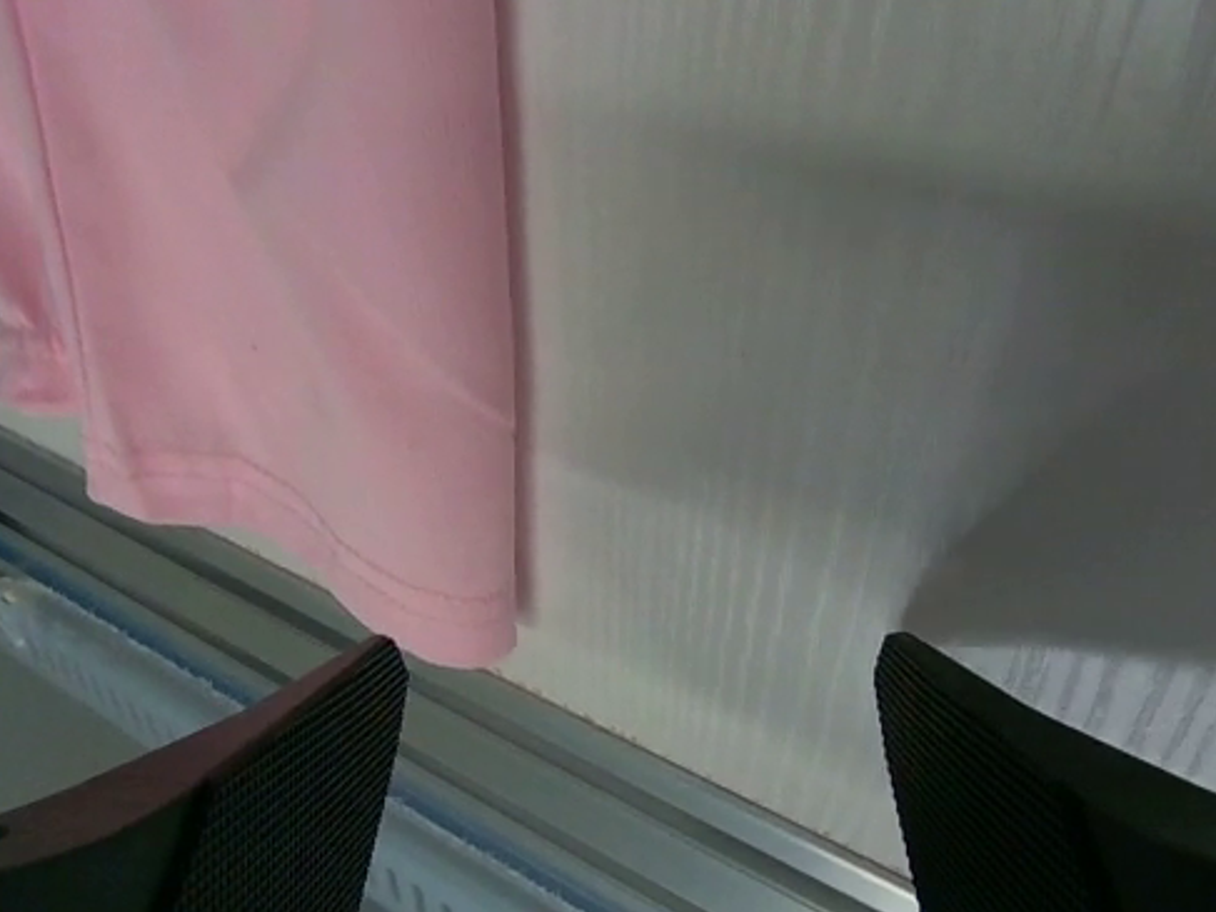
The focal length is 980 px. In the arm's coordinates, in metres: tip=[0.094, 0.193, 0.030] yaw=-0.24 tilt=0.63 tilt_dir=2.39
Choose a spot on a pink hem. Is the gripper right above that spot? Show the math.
Pink hem: pixel (196, 490)
Where the gripper would land: (714, 576)
Offset right in the image ≈ -0.132 m
Offset up in the image ≈ -0.018 m, ignoring height (the point only appears above the landing spot because of the viewpoint)
Image right, in the arm's axes = (cos(yaw), sin(yaw)) = (cos(-0.24), sin(-0.24)) = (0.971, -0.238)
Image up, in the arm's axes = (-sin(yaw), cos(yaw)) = (0.238, 0.971)
Move = offset right * image right + offset up * image up = -0.132 * (0.971, -0.238) + (-0.018) * (0.238, 0.971) = (-0.132, 0.014) m
New position = tip + move = (0.094, 0.193) + (-0.132, 0.014) = (-0.038, 0.207) m
Distance to move = sqrt((-0.132)^2 + 0.014^2) = 0.133 m
Lined up (within 0.02 m)? 0.133 >= 0.02, so no
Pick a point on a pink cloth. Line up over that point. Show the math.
Pink cloth: pixel (205, 151)
Where the gripper would land: (714, 576)
Offset right in the image ≈ -0.108 m
Offset up in the image ≈ 0.059 m
Image right, in the arm's axes = (cos(yaw), sin(yaw)) = (cos(-0.24), sin(-0.24)) = (0.971, -0.238)
Image up, in the arm's axes = (-sin(yaw), cos(yaw)) = (0.238, 0.971)
Move = offset right * image right + offset up * image up = -0.108 * (0.971, -0.238) + 0.059 * (0.238, 0.971) = (-0.091, 0.083) m
New position = tip + move = (0.094, 0.193) + (-0.091, 0.083) = (0.003, 0.276) m
Distance to move = sqrt((-0.091)^2 + 0.083^2) = 0.123 m
Lined up already (within 0.02 m)? 0.123 >= 0.02, so no
